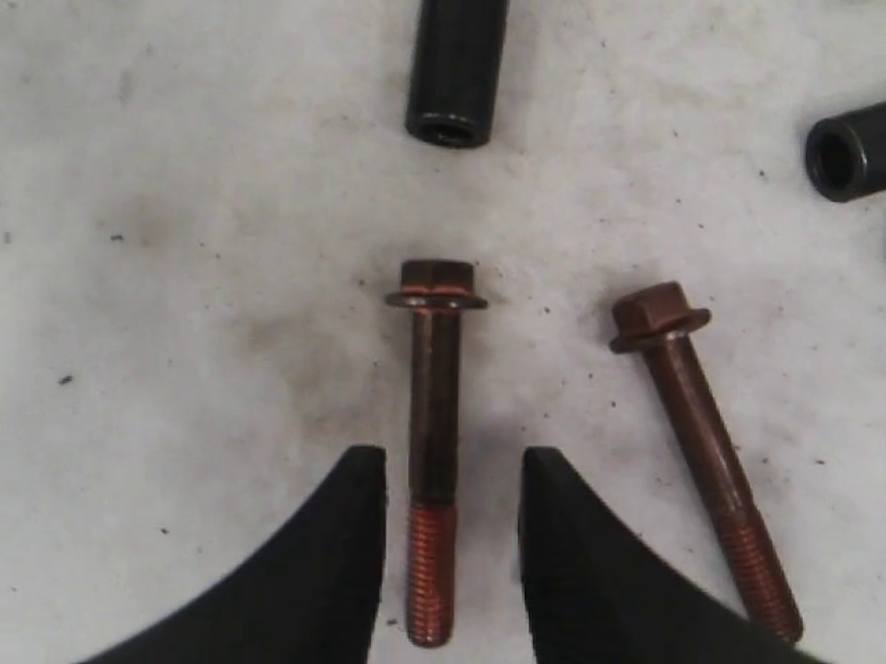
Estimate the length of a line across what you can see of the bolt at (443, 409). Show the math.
Physical size ≈ 6.2 cm
Endpoints: (434, 260), (454, 579)
Size in pixels = sqrt((454 - 434)^2 + (579 - 260)^2) = 320 px
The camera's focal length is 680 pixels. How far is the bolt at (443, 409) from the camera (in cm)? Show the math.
Distance = focal length * physical size / size in pixels = 680 * 6.2 / 320 = 13.2 cm
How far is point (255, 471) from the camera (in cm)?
14.0
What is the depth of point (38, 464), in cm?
13.8
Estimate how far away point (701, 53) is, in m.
0.150
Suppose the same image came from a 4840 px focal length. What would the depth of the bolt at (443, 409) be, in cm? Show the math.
Distance = focal length * physical size / size in pixels = 4840 * 6.2 / 320 = 93.8 cm
